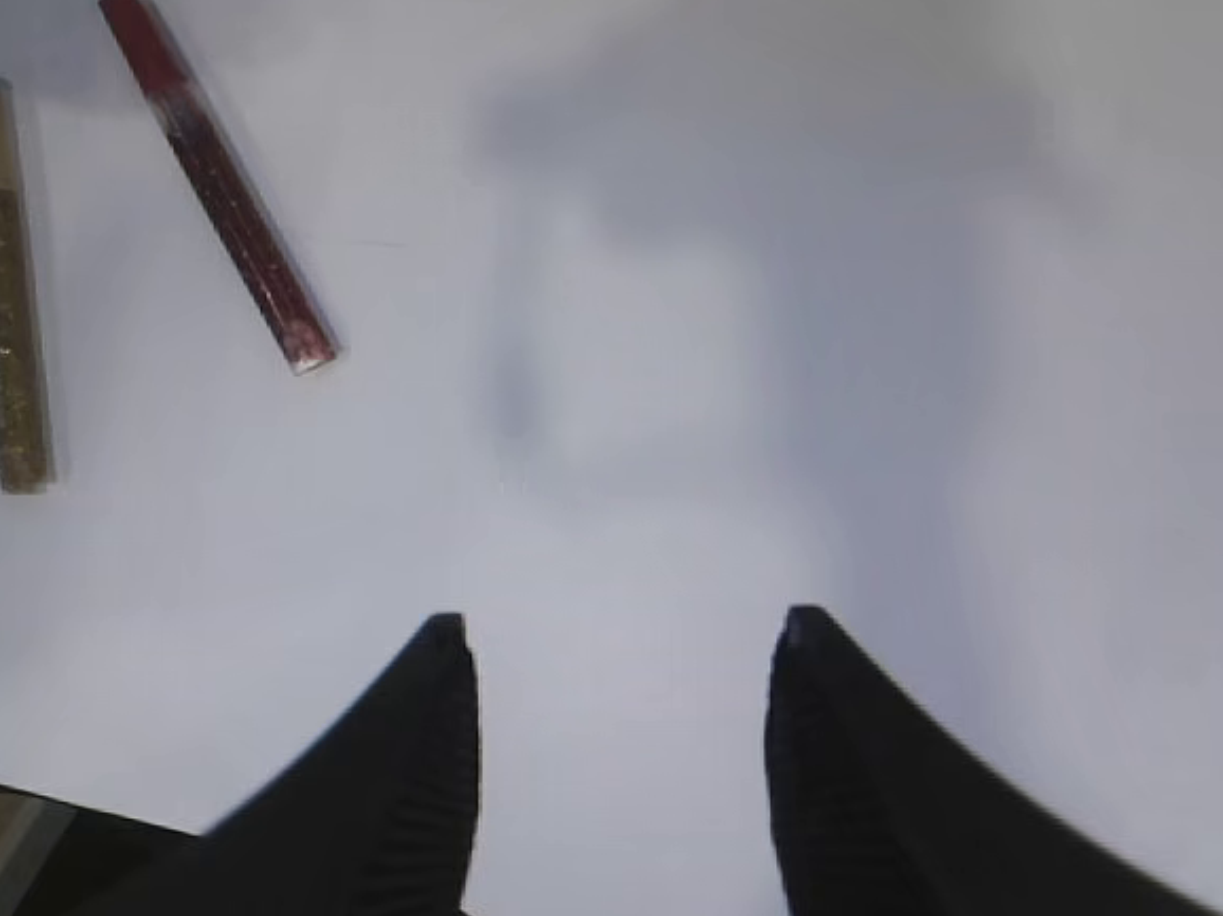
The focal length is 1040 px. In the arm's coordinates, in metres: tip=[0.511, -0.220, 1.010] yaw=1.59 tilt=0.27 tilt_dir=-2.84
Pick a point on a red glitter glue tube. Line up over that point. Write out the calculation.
Red glitter glue tube: at (163, 75)
Going straight down, the gripper lands at: (654, 390)
Offset right in the image ≈ -0.152 m
Offset up in the image ≈ 0.098 m
Image right, in the arm's axes = (cos(yaw), sin(yaw)) = (cos(1.59), sin(1.59)) = (-0.019, 1.000)
Image up, in the arm's axes = (-sin(yaw), cos(yaw)) = (-1.000, -0.019)
Move = offset right * image right + offset up * image up = -0.152 * (-0.019, 1.000) + 0.098 * (-1.000, -0.019) = (-0.095, -0.154) m
Target = tip + move = (0.511, -0.220) + (-0.095, -0.154) = (0.416, -0.374) m
Length of the move = sqrt((-0.095)^2 + (-0.154)^2) = 0.181 m
Lined up before moving (within 0.02 m)? 0.181 >= 0.02, so no
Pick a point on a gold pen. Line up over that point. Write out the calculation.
Gold pen: at (3, 276)
Going straight down, the gripper lands at: (654, 390)
Offset right in the image ≈ -0.207 m
Offset up in the image ≈ 0.036 m
Image right, in the arm's axes = (cos(yaw), sin(yaw)) = (cos(1.59), sin(1.59)) = (-0.019, 1.000)
Image up, in the arm's axes = (-sin(yaw), cos(yaw)) = (-1.000, -0.019)
Move = offset right * image right + offset up * image up = -0.207 * (-0.019, 1.000) + 0.036 * (-1.000, -0.019) = (-0.032, -0.208) m
Target = tip + move = (0.511, -0.220) + (-0.032, -0.208) = (0.479, -0.428) m
Length of the move = sqrt((-0.032)^2 + (-0.208)^2) = 0.210 m
Lined up before moving (within 0.02 m)? 0.210 >= 0.02, so no
